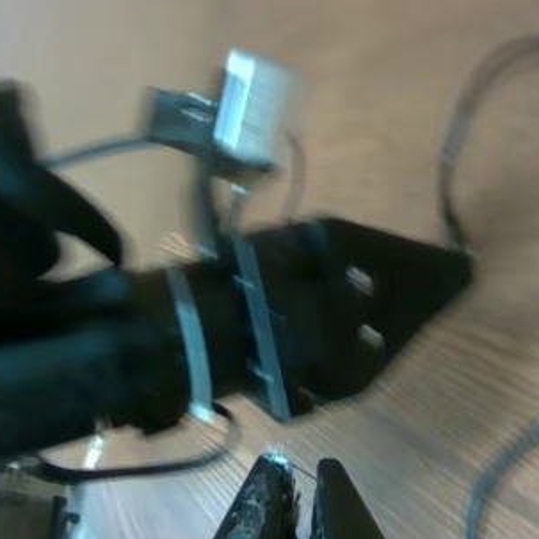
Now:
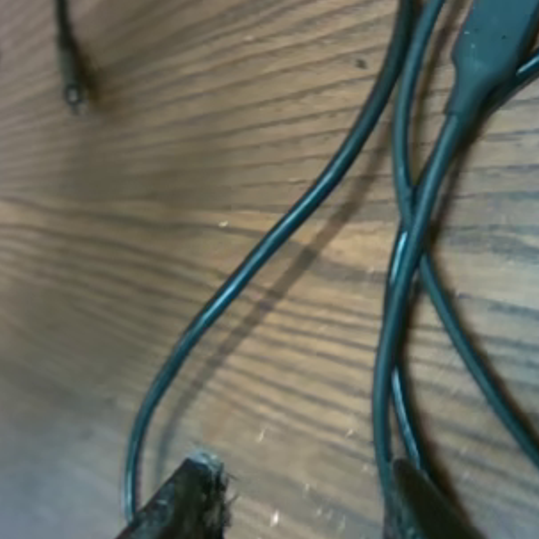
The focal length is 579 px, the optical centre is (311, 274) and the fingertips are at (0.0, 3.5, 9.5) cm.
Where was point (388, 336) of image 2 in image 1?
out of view
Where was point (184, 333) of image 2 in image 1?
[525, 427]
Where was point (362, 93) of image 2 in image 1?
out of view
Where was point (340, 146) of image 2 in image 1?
out of view
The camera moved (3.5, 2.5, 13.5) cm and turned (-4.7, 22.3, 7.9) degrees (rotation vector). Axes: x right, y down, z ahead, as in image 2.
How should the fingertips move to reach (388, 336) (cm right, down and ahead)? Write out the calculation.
In image 1: out of view, so can't triangulate
Depth ≈ 13.9 cm
Right of the camera = (x - centre x) * depth / focal length = (388 - 311) * 13.9 / 579 = 1.8 cm
Down from the camera = (y - centre y) * depth / focal length = (336 - 274) * 13.9 / 579 = 1.5 cm
Offset = (right, down, depth) - fingertips = (1.8, 1.5, 13.9) - (0.0, 3.5, 9.5) = (1.8, -2.0, 4.4) cm
Would the fingertips close on that exact spot? no
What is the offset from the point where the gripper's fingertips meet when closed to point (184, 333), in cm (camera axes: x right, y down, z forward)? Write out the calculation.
In image 1: (525, 427)
Lens distortion: small
Corrected for the turn = (525, 427) rotated by (4.7, -22.3, -7.9) degrees = (304, 355)
Parallax in x = 304 - 184 = 120 px
Pixels from centre = 304 - 311 = -7 px
Depth = (focal length * move right - pixels from centre * move ahead) / parallax = (579 * 3.5 - (-7) * 13.5) / 120 = (2026.5 - (-94.5)) / 120 = 2121 / 120 = 17.7 cm
Right of the camera = (x - centre x) * depth / focal length = (184 - 311) * 17.7 / 579 = -3.9 cm
Down from the camera = (y - centre y) * depth / focal length = (333 - 274) * 17.7 / 579 = 1.8 cm
Offset = (right, down, depth) - fingertips = (-3.9, 1.8, 17.7) - (0.0, 3.5, 9.5) = (-3.9, -1.7, 8.2) cm
Would the fingertips close on that exact spot? no
